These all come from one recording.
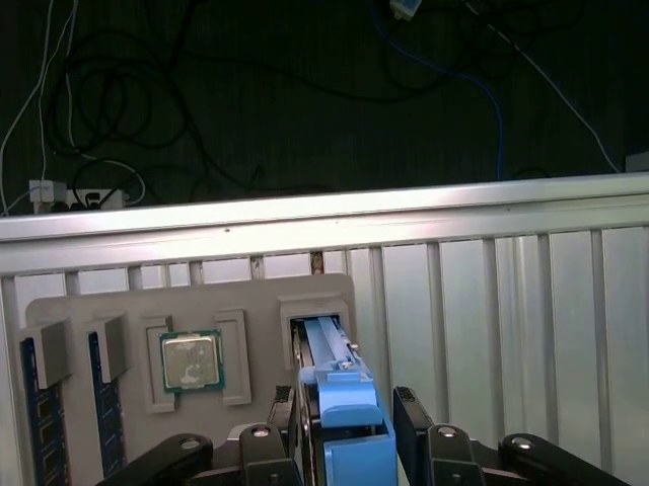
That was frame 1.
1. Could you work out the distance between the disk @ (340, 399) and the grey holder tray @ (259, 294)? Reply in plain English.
Straight-line distance, the disk @ (340, 399) to the grey holder tray @ (259, 294): 0.145 m.
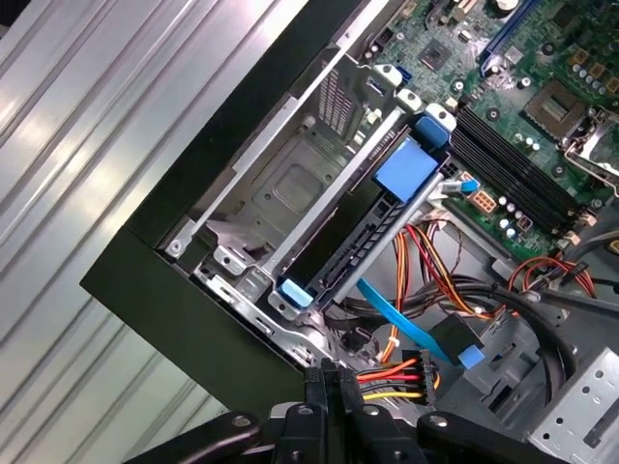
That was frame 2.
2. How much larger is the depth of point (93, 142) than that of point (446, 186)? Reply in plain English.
Taking point (446, 186) as the reference, point (93, 142) is farther away by 0.070 m.
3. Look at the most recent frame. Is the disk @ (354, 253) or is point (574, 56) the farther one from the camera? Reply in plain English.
In terms of distance to the camera, between the disk @ (354, 253) and point (574, 56) the larger belongs to point (574, 56).
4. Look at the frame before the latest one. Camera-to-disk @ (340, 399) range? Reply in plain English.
The distance from the camera to the disk @ (340, 399) is 0.124 m.
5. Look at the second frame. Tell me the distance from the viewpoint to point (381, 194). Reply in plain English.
Relative to the camera, point (381, 194) sits at a depth of 0.195 m.
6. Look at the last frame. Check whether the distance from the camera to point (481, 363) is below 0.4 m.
Yes.
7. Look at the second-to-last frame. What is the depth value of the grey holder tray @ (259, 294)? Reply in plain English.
Judging by eye, the grey holder tray @ (259, 294) is 0.260 m from the camera.
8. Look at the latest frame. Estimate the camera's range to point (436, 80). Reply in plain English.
The range from the camera to point (436, 80) is 0.329 m.
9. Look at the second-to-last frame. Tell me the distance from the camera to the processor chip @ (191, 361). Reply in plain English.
From the lens, the processor chip @ (191, 361) is about 0.246 m away.
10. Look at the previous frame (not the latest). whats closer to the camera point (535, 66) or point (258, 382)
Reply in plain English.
Between point (258, 382) and point (535, 66), the nearer to the camera turns out to be point (258, 382).
